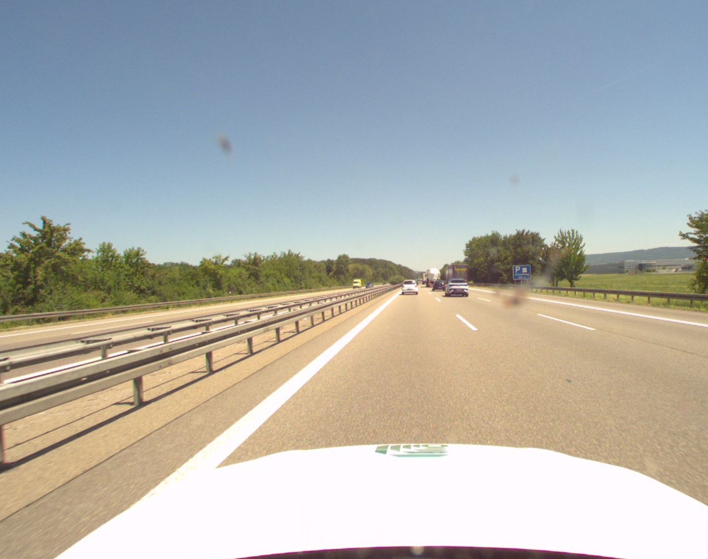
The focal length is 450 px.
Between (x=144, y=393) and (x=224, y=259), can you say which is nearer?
(x=144, y=393)

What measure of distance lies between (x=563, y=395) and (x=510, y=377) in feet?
3.91

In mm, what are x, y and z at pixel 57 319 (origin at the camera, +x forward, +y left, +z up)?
(33846, 20348, -2775)

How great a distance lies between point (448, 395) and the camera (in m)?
5.81

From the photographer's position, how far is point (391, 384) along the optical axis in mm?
6476

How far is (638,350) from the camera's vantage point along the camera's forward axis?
8.75 meters

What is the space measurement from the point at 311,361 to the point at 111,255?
40898 millimetres

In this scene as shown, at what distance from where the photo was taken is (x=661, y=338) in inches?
412

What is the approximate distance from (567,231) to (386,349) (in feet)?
168

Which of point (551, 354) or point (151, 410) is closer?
point (151, 410)

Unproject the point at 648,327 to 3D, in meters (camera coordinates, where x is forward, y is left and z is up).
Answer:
(12.80, -9.08, -1.46)

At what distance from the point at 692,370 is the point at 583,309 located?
14.9 meters

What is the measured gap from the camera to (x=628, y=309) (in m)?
19.7

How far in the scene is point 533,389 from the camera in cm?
584

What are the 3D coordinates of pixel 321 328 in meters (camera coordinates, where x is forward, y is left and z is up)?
(15.06, 0.98, -1.59)

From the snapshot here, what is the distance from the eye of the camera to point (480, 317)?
56.5 feet

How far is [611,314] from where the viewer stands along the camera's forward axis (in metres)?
17.4

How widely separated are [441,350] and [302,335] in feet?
16.6

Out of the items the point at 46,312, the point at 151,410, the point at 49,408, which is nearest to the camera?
the point at 49,408

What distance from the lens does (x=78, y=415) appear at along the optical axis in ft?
19.3

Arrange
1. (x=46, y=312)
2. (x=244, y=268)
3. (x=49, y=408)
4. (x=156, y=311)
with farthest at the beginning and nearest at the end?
1. (x=244, y=268)
2. (x=156, y=311)
3. (x=46, y=312)
4. (x=49, y=408)

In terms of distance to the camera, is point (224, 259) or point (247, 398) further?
point (224, 259)

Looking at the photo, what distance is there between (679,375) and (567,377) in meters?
1.79
